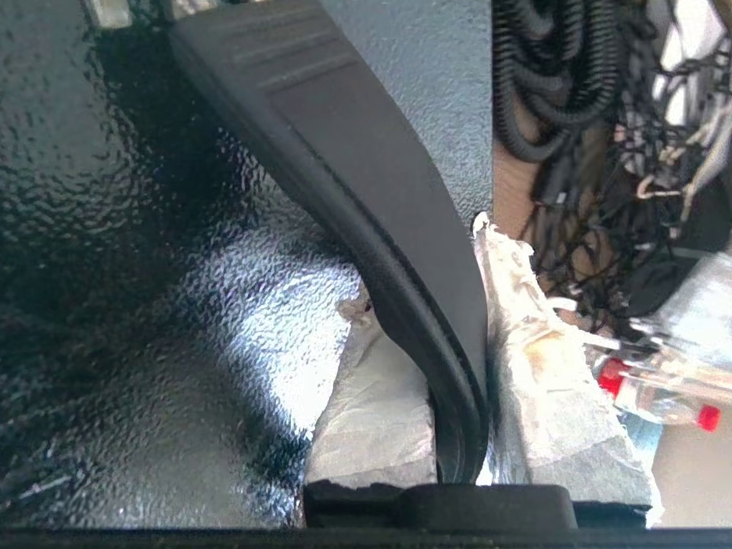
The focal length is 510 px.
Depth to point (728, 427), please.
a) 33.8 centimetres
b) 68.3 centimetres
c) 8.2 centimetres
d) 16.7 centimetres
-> b)
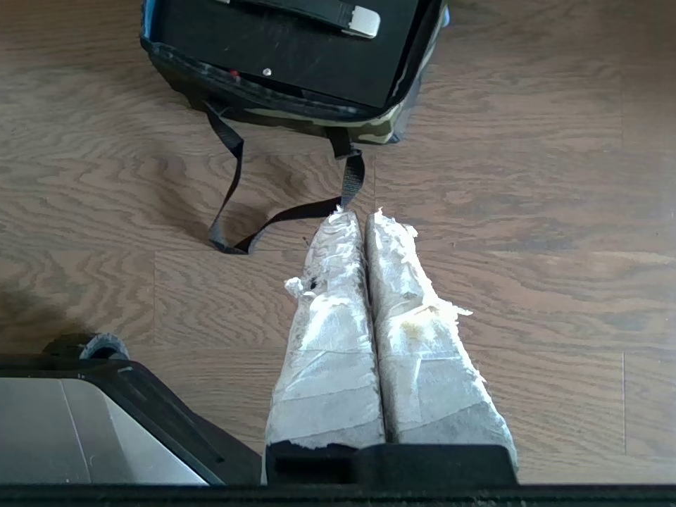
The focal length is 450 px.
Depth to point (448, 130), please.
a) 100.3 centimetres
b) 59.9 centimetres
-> b)
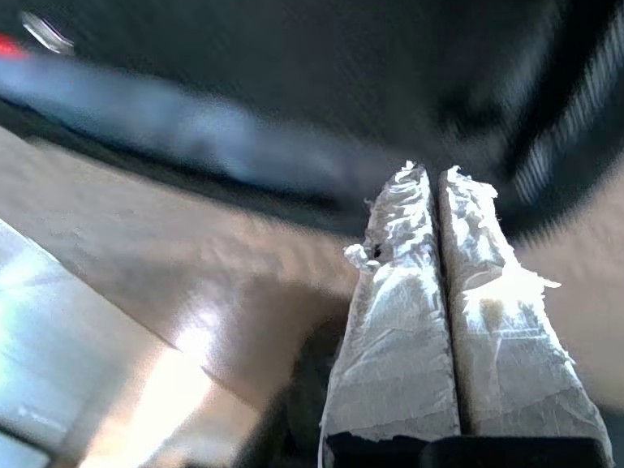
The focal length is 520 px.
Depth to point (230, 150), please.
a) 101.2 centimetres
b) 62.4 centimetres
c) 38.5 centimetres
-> c)
